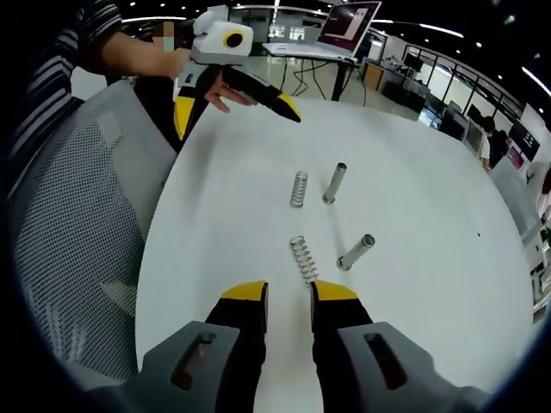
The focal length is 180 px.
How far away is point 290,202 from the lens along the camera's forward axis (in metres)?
0.221

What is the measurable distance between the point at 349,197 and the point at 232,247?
0.163m

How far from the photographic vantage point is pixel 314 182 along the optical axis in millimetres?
248

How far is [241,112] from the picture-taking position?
37.7cm

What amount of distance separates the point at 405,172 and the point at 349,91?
368.7 cm

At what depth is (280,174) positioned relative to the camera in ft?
0.829

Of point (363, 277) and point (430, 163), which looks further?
point (430, 163)

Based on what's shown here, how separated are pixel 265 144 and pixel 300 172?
0.310ft

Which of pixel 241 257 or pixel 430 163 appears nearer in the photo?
pixel 241 257

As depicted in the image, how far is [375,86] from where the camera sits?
11.225 ft

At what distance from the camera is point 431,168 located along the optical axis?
0.330 metres

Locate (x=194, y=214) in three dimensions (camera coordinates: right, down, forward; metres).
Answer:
(-0.105, 0.013, 0.198)

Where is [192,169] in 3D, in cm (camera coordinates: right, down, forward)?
(-13.6, -5.2, 24.7)

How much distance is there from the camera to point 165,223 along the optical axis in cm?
18.7

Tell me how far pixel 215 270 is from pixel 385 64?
554.2cm

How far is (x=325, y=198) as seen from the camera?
0.230 metres

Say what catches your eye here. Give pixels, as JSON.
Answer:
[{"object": "grey mesh chair", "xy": [78, 216]}]

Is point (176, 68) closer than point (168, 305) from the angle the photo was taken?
No
